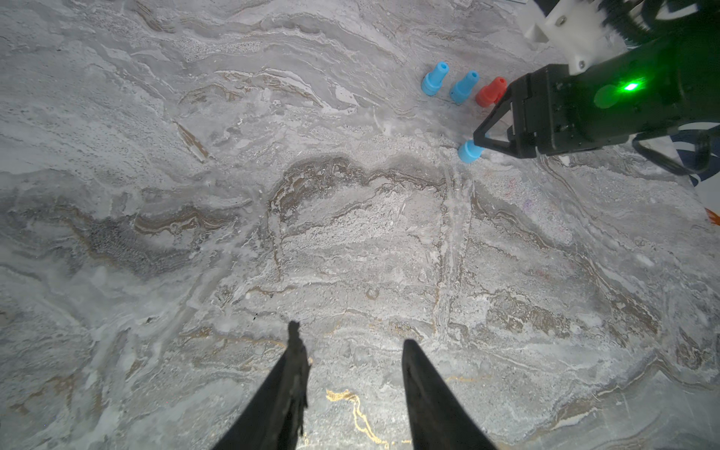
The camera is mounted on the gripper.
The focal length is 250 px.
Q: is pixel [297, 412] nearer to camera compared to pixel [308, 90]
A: yes
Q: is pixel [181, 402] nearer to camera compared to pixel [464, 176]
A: yes
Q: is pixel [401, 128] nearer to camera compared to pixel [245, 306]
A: no
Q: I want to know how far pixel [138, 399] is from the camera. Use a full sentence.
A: The scene depth at pixel [138, 399] is 7.9 in.
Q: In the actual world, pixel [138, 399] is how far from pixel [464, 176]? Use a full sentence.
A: The real-world distance between pixel [138, 399] and pixel [464, 176] is approximately 15.6 in.
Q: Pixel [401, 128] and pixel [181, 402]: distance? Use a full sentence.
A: The estimated distance from pixel [181, 402] to pixel [401, 128] is 13.7 in.
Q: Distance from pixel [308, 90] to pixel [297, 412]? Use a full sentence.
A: Pixel [297, 412] and pixel [308, 90] are 12.5 in apart.
